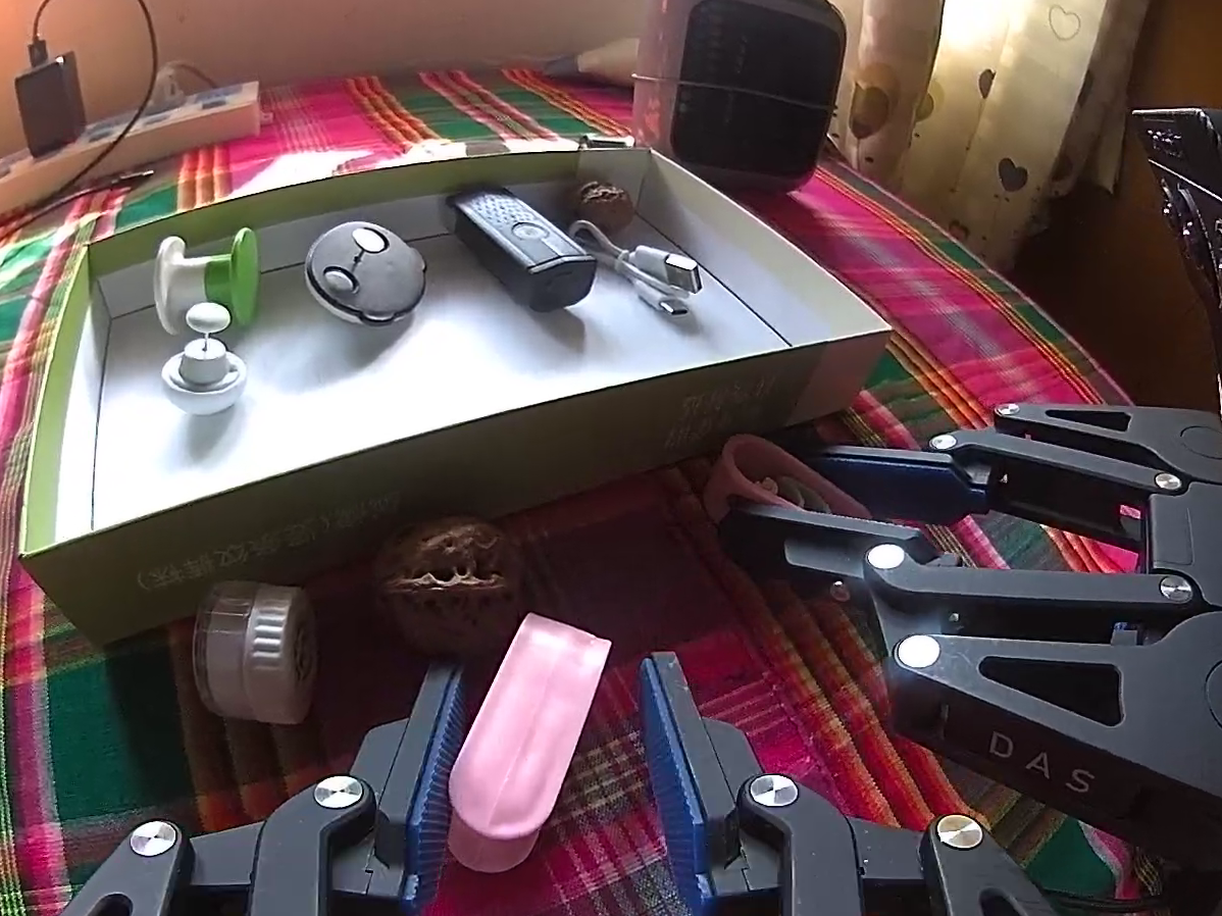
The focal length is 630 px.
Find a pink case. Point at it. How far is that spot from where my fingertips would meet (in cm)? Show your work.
Where the fingertips would meet: pixel (551, 675), depth ≈ 13.1 cm
Pink case: pixel (515, 755), depth ≈ 9.8 cm
Forward = object depth - fingertip depth = 9.8 - 13.1 = -3.3 cm
Right of the fingertips ≈ -0.6 cm
Down from the fingertips ≈ 0.5 cm
Straight-line distance = √(forward² + right² + down²) = √((-3.3)² + (-0.6)² + 0.5²) = 3.4 cm
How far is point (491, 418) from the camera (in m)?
0.125
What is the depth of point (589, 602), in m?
0.146
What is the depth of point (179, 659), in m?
0.122
